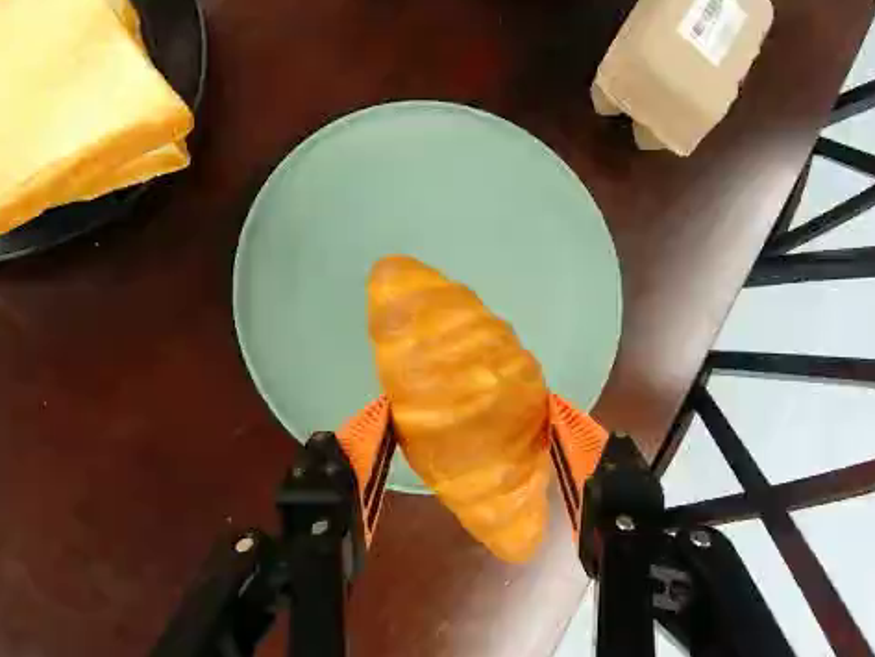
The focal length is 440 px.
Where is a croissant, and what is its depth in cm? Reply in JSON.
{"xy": [467, 393], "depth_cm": 16.4}
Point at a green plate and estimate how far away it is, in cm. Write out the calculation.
Location: (439, 184)
Endpoints: (233, 283), (611, 241)
Size in pixels = sqrt((611 - 233)**2 + (283 - 241)**2) = 380 px
Real size ~ 25.2 cm
Depth = focal length * real size / size in pixels = 440 * 25.2 / 380 = 29.2 cm
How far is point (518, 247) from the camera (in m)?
0.312
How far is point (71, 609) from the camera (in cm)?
23.1
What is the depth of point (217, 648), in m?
0.096
